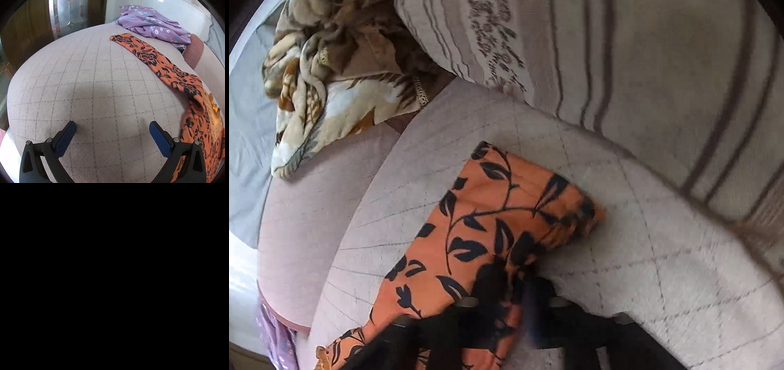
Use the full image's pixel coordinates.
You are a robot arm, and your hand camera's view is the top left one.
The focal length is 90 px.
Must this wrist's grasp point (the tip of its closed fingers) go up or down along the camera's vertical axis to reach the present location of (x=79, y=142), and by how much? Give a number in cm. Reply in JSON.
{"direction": "down", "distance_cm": 2.8}

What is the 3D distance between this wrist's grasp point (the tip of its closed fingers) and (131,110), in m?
0.03

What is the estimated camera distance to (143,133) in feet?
0.38

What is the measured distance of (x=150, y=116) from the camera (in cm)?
13.2

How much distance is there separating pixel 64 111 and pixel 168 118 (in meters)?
0.18

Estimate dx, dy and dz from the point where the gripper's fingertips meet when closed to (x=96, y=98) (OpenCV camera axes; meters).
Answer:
(-0.024, -0.031, 0.006)

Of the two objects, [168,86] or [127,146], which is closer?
[127,146]

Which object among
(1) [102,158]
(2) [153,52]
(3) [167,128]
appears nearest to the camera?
(1) [102,158]

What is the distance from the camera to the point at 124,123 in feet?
0.40

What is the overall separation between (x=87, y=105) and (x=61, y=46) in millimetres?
250

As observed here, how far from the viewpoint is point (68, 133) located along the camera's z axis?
0.08 meters

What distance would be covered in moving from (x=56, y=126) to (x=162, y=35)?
20.90 inches

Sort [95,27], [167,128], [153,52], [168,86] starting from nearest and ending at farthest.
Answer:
1. [167,128]
2. [168,86]
3. [153,52]
4. [95,27]

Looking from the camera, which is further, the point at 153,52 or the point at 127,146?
the point at 153,52

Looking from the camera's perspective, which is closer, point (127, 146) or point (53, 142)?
point (53, 142)

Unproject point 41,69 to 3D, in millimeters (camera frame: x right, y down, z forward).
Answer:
(-181, -67, 157)

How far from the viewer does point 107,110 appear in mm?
128

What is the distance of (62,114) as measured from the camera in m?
0.11

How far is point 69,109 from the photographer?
0.392ft

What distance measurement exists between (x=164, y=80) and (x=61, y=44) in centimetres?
34.3

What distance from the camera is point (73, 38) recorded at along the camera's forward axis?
0.852ft

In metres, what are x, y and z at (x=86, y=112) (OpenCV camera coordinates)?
(-0.038, 0.025, 0.121)

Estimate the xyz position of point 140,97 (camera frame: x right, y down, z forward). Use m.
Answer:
(0.050, 0.003, 0.150)

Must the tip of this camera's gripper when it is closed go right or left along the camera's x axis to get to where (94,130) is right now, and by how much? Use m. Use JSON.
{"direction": "left", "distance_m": 0.024}

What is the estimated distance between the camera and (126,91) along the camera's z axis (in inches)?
6.02

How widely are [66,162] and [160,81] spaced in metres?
0.24

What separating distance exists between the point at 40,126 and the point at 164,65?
0.32 metres
